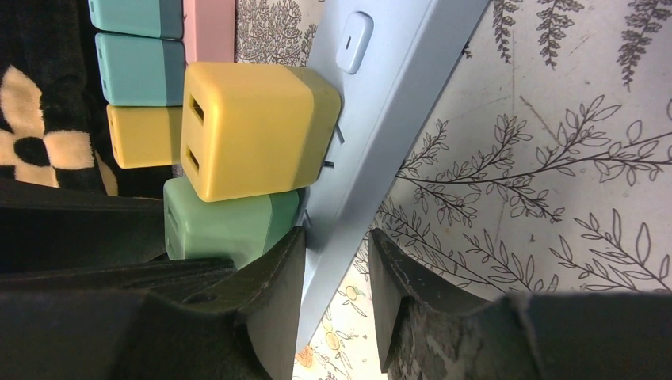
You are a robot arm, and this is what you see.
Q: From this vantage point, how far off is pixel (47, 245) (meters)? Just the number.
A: 0.114
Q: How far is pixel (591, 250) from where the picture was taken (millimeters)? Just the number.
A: 93
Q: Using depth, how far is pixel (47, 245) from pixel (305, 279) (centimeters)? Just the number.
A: 9.7
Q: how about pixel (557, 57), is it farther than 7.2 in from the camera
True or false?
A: False
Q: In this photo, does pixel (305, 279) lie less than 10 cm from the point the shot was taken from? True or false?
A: False
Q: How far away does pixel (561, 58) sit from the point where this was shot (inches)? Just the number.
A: 3.6
